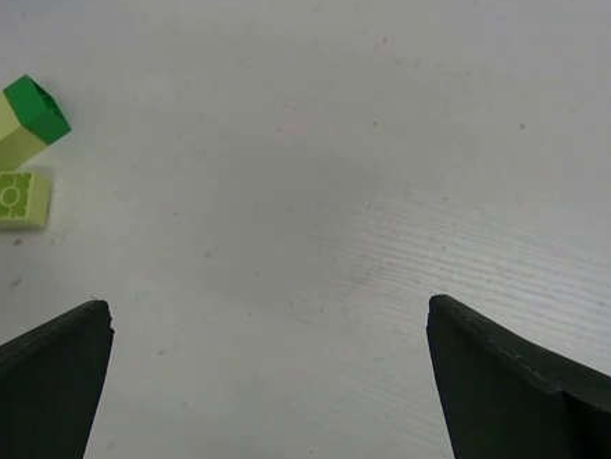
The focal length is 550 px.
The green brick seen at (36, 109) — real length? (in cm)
Roughly 4.4 centimetres.
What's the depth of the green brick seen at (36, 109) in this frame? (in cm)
About 34.2 centimetres.
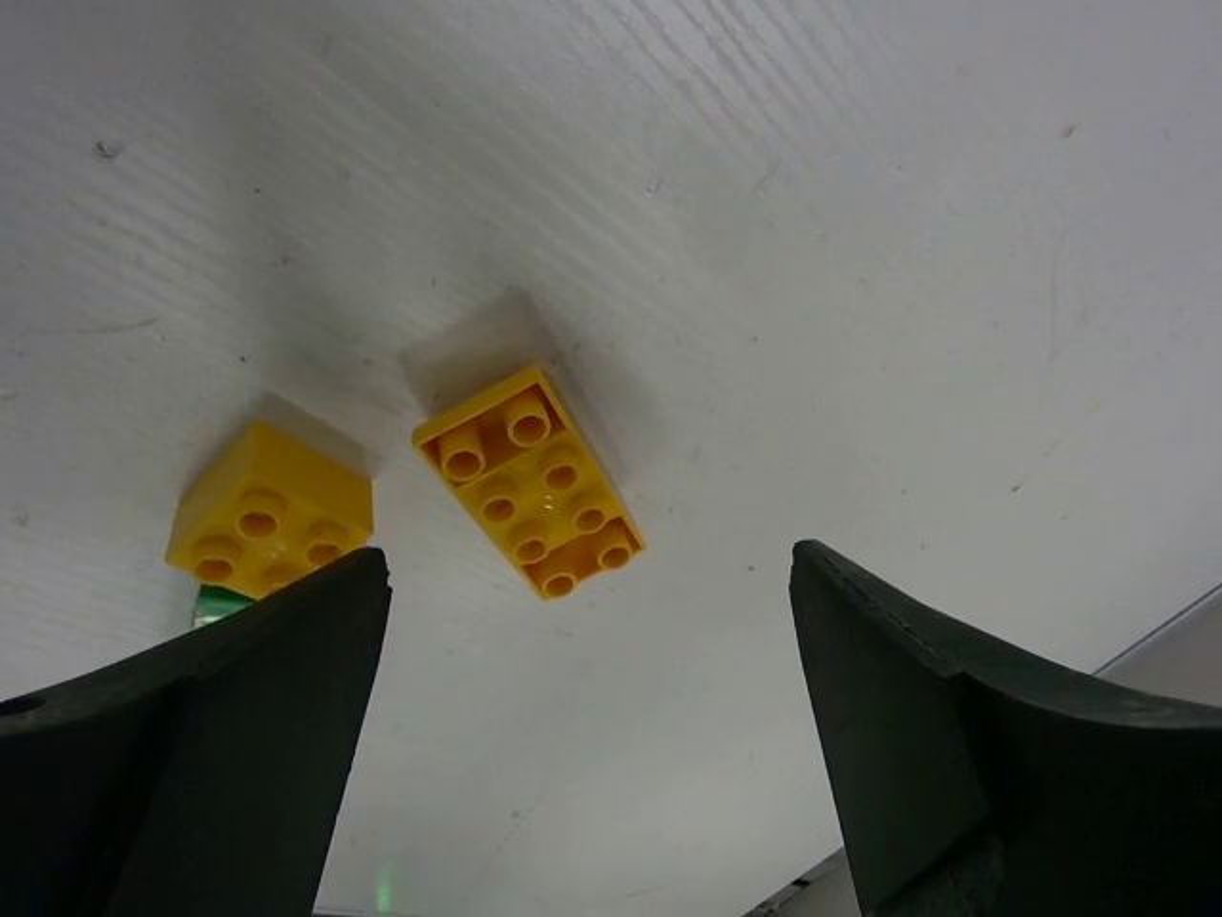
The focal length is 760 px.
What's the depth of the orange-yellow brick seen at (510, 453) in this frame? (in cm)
About 16.8 centimetres.
